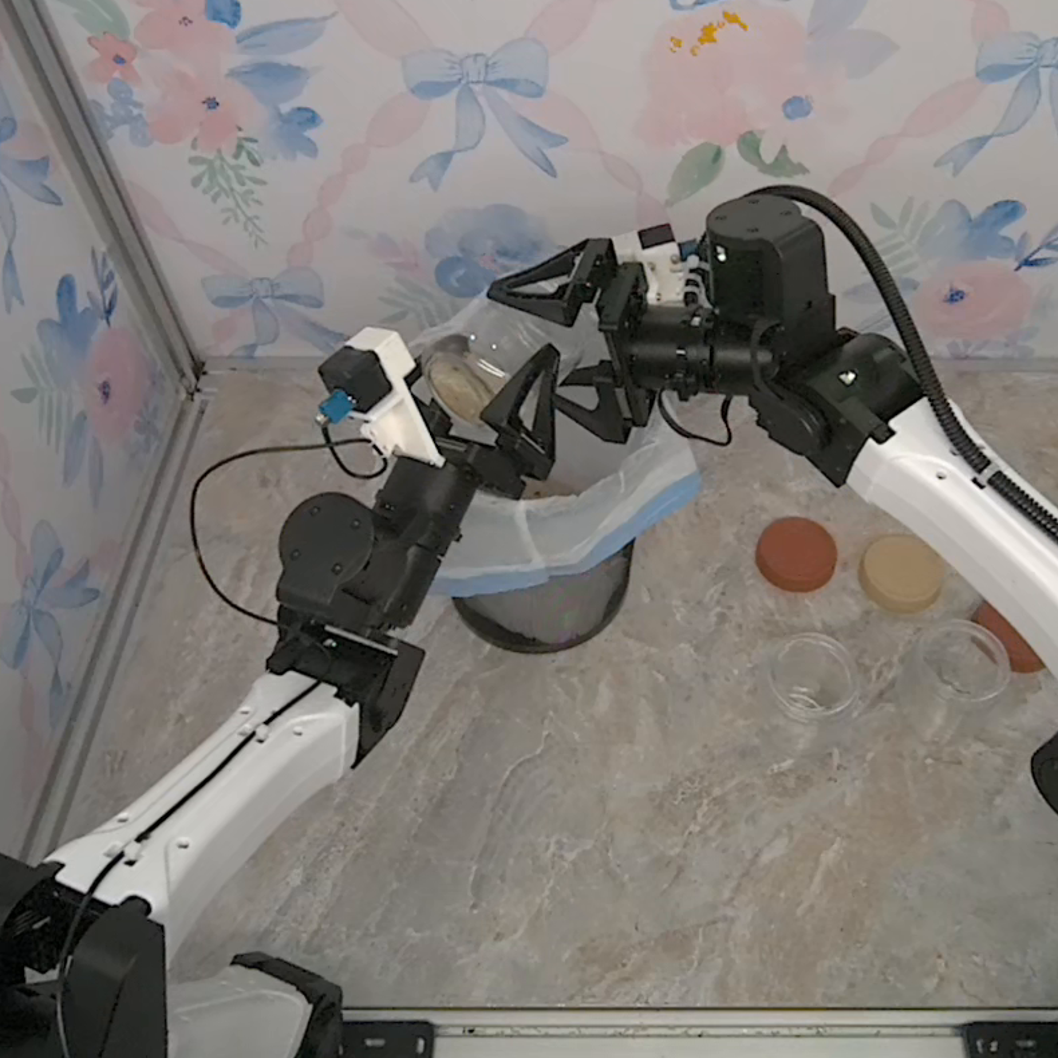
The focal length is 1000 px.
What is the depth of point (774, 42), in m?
0.950
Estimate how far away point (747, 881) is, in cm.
85.5
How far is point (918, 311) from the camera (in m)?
1.210
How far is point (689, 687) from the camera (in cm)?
96.8
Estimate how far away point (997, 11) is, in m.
0.937
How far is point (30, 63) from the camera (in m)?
0.924
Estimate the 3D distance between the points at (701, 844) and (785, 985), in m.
0.127
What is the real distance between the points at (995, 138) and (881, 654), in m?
0.543
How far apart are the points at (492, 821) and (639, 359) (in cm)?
46.2
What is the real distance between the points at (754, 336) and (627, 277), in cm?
10.5
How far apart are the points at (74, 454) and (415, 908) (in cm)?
58.3
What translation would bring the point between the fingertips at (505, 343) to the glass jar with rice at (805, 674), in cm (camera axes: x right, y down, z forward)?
26.1, 28.4, 26.1
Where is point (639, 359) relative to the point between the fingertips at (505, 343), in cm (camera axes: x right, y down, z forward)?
9.2, 1.6, -4.0
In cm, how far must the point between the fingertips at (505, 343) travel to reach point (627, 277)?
10.2
